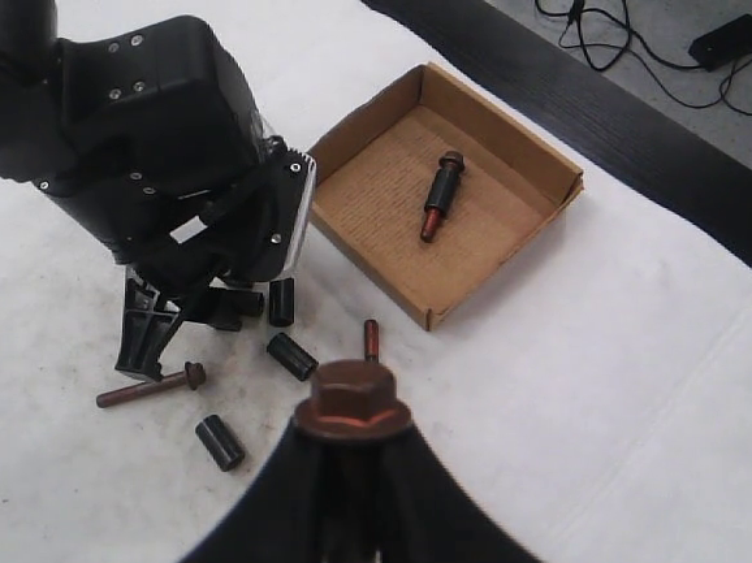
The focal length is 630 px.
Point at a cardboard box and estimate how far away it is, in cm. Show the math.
Position in the image: (379, 156)
Opposite edges: (359, 108), (509, 258)
Apparent span = √((509 - 359)² + (258 - 108)²) = 212 px
Real span ≈ 16.2 cm
Distance = focal length · real span / apparent span = 630 · 16.2 / 212 = 48.1 cm
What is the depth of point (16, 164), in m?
0.26
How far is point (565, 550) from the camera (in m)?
0.39
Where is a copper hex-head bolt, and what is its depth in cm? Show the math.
Position in the image: (448, 178)
Opposite edges: (426, 242), (456, 152)
Apparent span = √((456 - 426)² + (242 - 152)²) = 95 px
Real span ≈ 7.6 cm
Distance = focal length · real span / apparent span = 630 · 7.6 / 95 = 50.4 cm
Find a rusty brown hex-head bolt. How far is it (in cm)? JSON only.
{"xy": [353, 406], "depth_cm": 10.3}
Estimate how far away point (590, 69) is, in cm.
53.4
